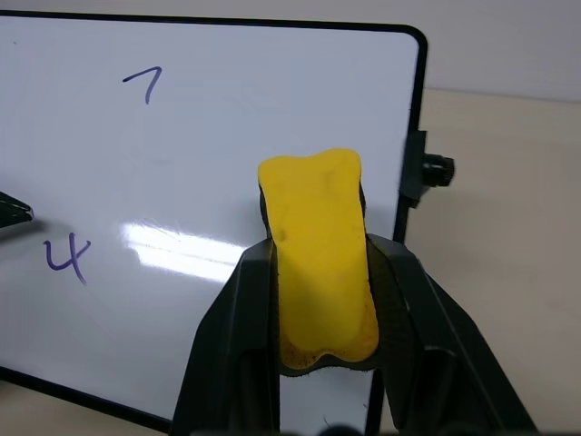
camera range to pixel (120, 280) (metres): 0.137
front-most of pixel (290, 276), pixel (180, 226): pixel (290, 276)
farther from viewpoint pixel (446, 315) vs pixel (130, 238): pixel (130, 238)
pixel (178, 153) observed depth (metres): 0.159
measured distance pixel (120, 280) to pixel (149, 190) (metres): 0.039
